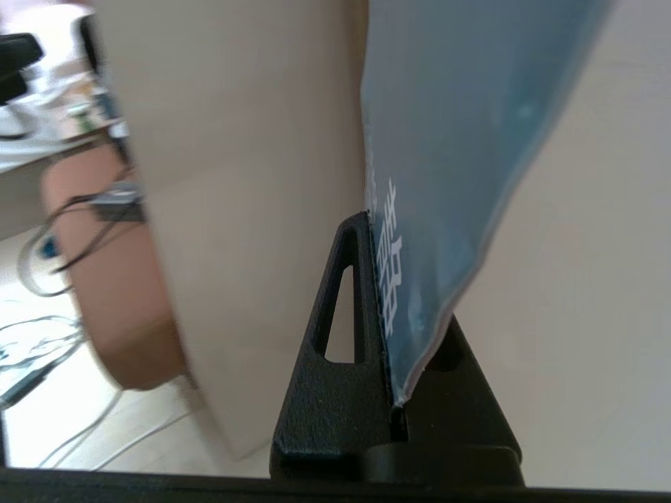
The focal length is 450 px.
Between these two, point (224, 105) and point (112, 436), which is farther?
point (112, 436)

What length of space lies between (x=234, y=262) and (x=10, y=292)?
1288 millimetres

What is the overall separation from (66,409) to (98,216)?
56.7 cm

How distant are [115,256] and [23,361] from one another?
0.714m

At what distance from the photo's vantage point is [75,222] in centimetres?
99.7

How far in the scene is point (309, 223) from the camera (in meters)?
0.845

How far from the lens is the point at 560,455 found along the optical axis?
1.635 feet

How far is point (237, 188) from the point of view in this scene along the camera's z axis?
728 mm

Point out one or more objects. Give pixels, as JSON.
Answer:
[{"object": "sign", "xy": [454, 139]}]

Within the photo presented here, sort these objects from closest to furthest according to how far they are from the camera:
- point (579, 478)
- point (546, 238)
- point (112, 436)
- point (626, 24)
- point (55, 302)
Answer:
point (626, 24) → point (546, 238) → point (579, 478) → point (112, 436) → point (55, 302)

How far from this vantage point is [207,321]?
79.6 cm

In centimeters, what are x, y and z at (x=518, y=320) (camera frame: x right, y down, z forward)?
(17.6, 6.6, 43.3)

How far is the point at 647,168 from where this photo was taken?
28.7cm

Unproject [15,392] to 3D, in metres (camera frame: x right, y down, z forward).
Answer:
(-0.911, 0.402, 1.244)

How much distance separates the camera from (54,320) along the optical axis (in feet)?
4.687

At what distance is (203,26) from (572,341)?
22.55 inches

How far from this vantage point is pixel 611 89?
0.911 feet

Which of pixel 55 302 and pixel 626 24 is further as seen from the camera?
pixel 55 302
